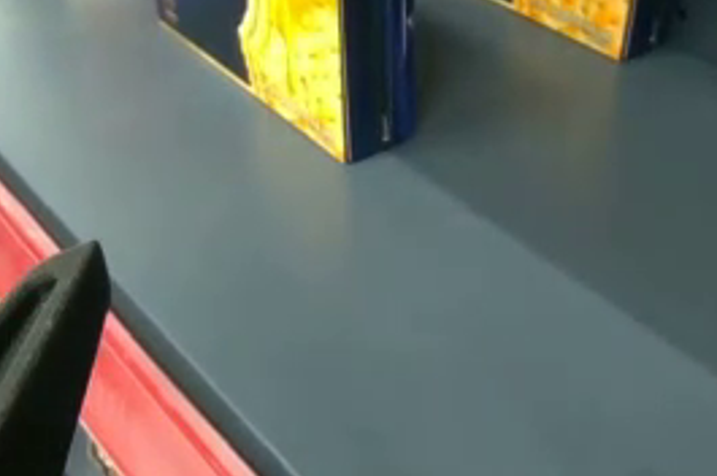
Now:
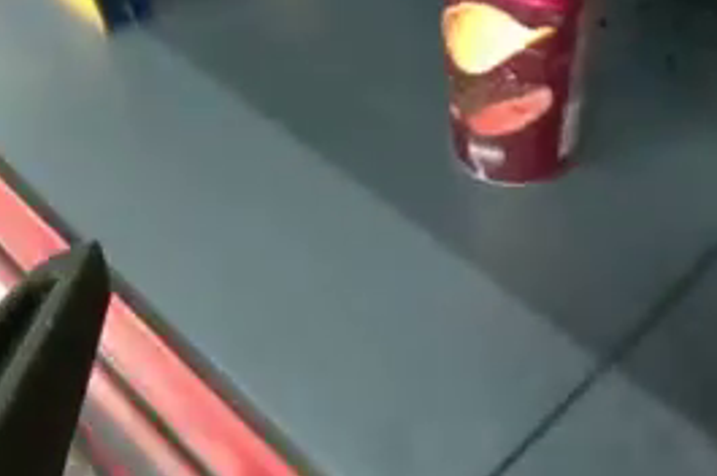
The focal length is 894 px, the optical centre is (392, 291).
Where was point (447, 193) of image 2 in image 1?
out of view
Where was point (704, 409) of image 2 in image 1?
out of view
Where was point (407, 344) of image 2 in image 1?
out of view
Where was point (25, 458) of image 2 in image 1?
on the gripper
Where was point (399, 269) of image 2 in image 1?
out of view
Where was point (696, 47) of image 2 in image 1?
out of view
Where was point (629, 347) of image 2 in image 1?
out of view
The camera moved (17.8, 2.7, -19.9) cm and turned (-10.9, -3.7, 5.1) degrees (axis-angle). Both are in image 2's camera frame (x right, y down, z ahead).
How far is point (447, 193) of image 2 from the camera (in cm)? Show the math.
Match in image 1: out of view, so can't triangulate
Estimated depth ≈ 45.9 cm
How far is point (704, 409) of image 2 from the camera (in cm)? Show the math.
Match in image 1: out of view, so can't triangulate
Estimated depth ≈ 37.9 cm
